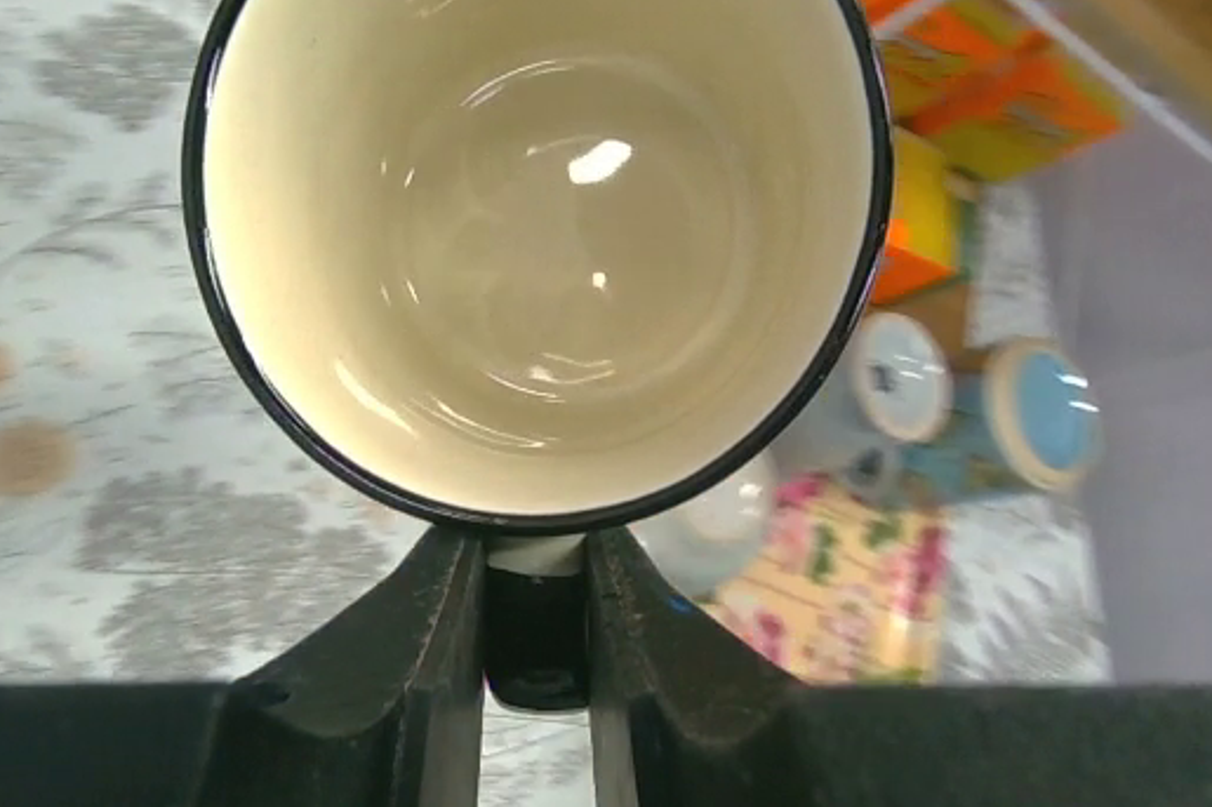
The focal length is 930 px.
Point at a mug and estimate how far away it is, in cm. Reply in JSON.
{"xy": [542, 165], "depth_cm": 14.6}
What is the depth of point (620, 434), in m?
0.135
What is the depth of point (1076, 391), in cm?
49.1
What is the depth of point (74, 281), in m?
0.371
